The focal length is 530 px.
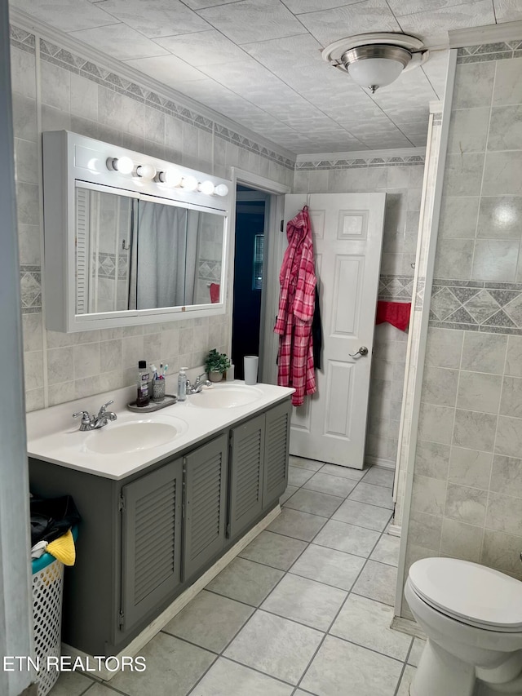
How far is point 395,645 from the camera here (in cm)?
219

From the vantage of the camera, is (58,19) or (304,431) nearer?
(58,19)

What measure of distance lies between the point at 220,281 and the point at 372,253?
1.23 m

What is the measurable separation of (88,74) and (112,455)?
1573mm

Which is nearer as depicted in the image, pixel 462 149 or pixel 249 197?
pixel 462 149

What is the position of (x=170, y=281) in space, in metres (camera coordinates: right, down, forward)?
(-0.46, -0.34, 2.70)

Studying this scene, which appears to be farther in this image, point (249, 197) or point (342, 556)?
point (249, 197)

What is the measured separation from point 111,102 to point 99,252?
695 millimetres

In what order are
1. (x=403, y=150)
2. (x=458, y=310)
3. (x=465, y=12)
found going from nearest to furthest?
(x=465, y=12), (x=458, y=310), (x=403, y=150)

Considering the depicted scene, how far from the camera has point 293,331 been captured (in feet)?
13.1

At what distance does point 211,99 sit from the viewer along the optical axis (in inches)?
109

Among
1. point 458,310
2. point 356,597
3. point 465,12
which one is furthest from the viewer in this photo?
point 356,597

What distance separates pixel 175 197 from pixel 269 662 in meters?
2.10

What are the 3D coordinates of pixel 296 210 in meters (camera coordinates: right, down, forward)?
(0.27, -1.04, 4.00)

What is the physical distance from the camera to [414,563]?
2027 millimetres

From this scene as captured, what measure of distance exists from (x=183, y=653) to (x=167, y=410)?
1056 millimetres

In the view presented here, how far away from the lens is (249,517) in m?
2.85

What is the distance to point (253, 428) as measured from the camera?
276 centimetres

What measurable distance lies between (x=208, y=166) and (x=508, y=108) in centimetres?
169

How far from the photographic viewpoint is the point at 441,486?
2.16 m

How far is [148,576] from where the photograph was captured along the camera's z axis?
6.80 feet

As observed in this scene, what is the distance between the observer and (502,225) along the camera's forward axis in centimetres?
194

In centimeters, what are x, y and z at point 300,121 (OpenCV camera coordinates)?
(23, -134, 313)
